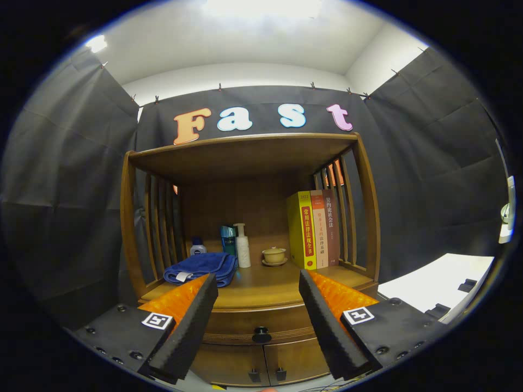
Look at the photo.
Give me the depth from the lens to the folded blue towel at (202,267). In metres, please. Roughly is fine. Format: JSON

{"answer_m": 0.41}

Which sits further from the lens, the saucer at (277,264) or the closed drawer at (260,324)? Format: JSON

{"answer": "saucer"}

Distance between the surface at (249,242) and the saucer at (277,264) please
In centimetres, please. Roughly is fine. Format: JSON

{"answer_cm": 15}

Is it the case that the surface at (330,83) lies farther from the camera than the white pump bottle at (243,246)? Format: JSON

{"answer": true}

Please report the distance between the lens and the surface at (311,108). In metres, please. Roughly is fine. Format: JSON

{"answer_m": 1.22}

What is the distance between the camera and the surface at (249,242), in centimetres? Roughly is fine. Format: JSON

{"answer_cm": 64}

